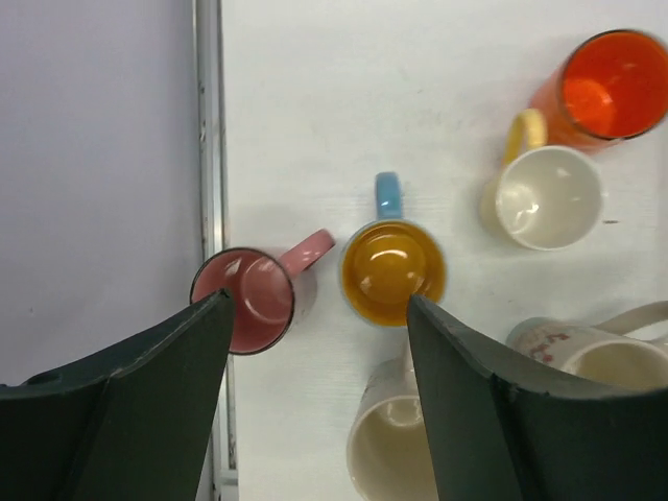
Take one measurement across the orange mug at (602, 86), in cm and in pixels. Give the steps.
Real span ≈ 9.0 cm
Edges: (581, 45), (629, 138)
Span in pixels = sqrt((629 - 581)^2 + (138 - 45)^2) = 105 px
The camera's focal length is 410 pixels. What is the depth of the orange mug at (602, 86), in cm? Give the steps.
Depth = focal length * real span / span in pixels = 410 * 9.0 / 105 = 35.1 cm
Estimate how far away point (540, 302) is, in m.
0.410
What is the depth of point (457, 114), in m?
0.417
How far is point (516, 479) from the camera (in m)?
0.066
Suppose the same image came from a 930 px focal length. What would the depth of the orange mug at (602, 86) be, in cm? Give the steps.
Depth = focal length * real span / span in pixels = 930 * 9.0 / 105 = 79.7 cm
